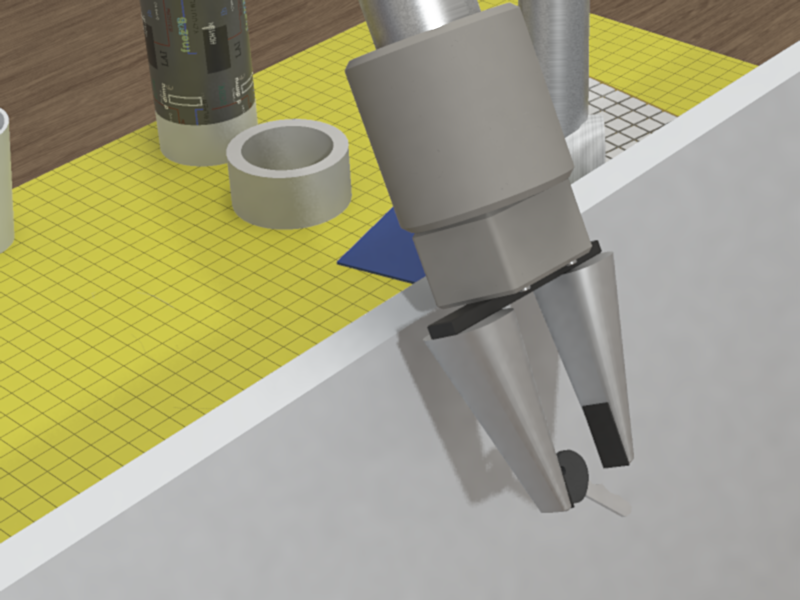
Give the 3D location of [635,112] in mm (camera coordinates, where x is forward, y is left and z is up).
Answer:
(1416, -206, 164)

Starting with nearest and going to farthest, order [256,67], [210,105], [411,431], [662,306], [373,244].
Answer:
[411,431] < [662,306] < [373,244] < [210,105] < [256,67]

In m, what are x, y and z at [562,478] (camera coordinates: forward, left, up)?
(0.648, -0.065, -0.071)

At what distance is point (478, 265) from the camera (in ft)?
2.078

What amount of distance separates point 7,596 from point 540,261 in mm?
238

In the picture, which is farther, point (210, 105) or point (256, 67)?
point (256, 67)

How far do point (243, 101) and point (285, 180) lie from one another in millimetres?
138

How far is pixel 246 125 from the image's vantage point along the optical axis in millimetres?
1404

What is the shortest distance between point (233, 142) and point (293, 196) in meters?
0.082

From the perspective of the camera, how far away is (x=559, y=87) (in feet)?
3.341

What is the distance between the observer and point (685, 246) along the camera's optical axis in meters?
0.836

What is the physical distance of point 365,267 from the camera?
125.3 centimetres

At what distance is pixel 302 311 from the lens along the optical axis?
3.972 feet

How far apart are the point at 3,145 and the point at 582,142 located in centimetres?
48.0

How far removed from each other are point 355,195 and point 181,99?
17.0cm

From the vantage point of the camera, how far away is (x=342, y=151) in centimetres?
131.5

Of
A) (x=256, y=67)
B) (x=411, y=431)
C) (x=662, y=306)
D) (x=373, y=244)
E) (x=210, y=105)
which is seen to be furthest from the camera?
(x=256, y=67)

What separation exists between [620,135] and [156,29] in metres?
0.401

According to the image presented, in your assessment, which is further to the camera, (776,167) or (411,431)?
(776,167)

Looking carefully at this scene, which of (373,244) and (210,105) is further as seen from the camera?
(210,105)

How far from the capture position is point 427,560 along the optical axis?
0.759 m

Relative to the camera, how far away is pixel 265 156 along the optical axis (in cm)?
136.4

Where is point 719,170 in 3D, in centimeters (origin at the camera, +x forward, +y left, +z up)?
(83.4, -16.5, 6.7)
